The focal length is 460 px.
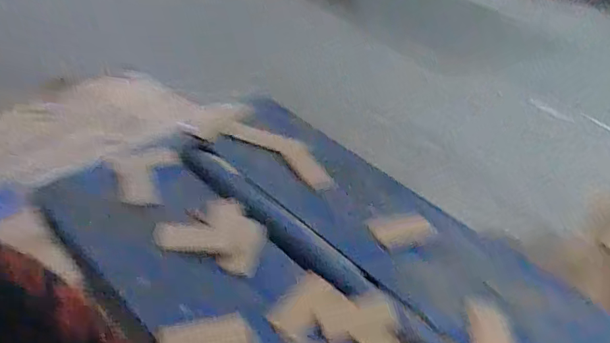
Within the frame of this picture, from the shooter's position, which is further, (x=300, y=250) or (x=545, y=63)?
(x=545, y=63)

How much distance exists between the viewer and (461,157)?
1.187 m

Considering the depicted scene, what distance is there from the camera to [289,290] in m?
0.499

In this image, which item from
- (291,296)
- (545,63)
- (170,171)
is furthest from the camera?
(545,63)

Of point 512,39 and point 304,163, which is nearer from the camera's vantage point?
point 304,163

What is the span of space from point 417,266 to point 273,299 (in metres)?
0.189

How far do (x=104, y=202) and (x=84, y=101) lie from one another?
11.31 inches

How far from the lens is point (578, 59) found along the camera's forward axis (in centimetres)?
93.7

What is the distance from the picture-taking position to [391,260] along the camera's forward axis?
569 mm

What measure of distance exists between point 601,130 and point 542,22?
0.469 metres

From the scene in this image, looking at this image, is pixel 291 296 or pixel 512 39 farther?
pixel 512 39

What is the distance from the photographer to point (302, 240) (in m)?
0.546

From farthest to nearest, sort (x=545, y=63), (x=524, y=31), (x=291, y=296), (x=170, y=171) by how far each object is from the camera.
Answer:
1. (x=545, y=63)
2. (x=524, y=31)
3. (x=170, y=171)
4. (x=291, y=296)

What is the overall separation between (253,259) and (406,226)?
0.204m

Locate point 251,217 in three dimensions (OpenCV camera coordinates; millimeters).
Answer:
(-66, 57, 571)

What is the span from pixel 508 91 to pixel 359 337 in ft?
2.333

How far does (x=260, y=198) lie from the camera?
591 millimetres

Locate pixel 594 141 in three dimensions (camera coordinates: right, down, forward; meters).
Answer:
(0.750, -0.078, 1.184)

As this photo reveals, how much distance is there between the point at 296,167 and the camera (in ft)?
2.191

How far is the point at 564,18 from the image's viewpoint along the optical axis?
85.1 cm

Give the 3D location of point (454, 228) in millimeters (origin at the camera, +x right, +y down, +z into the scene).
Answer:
(194, 74, 591)

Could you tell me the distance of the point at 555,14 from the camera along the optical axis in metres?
0.845

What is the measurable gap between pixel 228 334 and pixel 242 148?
0.299 meters
